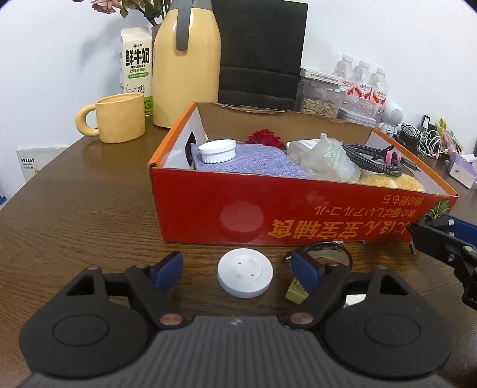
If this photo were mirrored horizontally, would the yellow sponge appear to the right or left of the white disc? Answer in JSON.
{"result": "left"}
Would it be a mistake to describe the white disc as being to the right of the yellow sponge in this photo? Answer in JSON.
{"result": "yes"}
